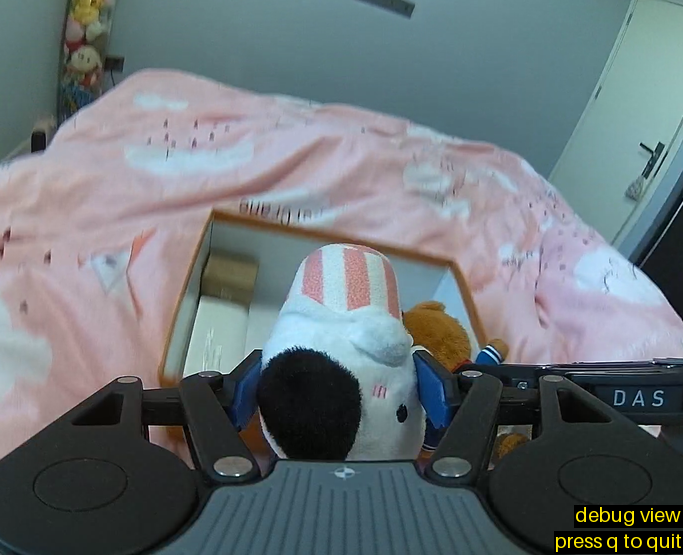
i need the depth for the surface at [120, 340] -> Roughly 29.8 cm from the viewpoint.
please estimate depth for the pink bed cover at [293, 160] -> Looks like 58.5 cm.
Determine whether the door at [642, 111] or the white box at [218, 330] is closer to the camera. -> The white box, I think.
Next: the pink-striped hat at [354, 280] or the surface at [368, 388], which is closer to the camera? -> That would be the surface at [368, 388].
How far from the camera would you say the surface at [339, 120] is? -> Somewhere near 95.9 cm.
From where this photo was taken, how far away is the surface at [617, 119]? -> Depth: 175.1 cm.
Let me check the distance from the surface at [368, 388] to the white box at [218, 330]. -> The distance is about 27.7 cm.
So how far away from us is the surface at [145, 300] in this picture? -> 35.2 cm or so.
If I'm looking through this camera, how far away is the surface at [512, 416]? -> 9.2 cm.
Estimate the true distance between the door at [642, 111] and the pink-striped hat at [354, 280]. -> Close to 254.7 cm.
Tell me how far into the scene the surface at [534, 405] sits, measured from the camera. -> Close to 8.9 cm.
